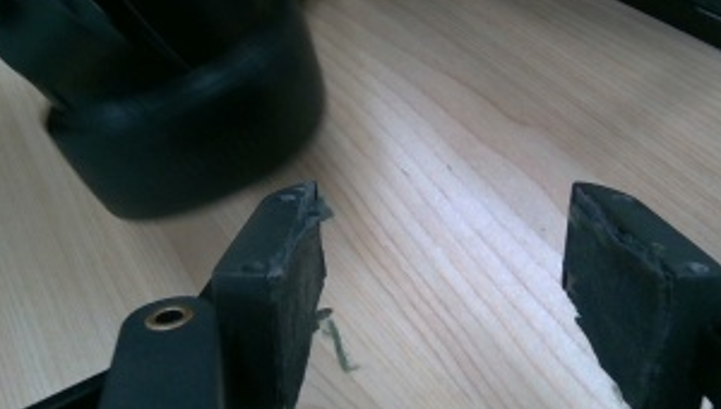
Query: What's the depth of the spot at (342, 22) in this frame?
[A] 1187 millimeters [B] 119 millimeters [C] 551 millimeters [D] 256 millimeters
Result: [D]
Query: Check whether the spot at (719, 400) lies at a greater depth than the spot at (501, 188).
[A] No [B] Yes
Result: [A]
Query: Which of the spot at (702, 236) and the spot at (686, 49) is at the front, depth-wise?
[A] the spot at (702, 236) [B] the spot at (686, 49)
Result: [A]
Query: How much distance lies between the spot at (686, 49) and the spot at (313, 362), point to point?
[A] 310 millimeters [B] 186 millimeters
Result: [B]
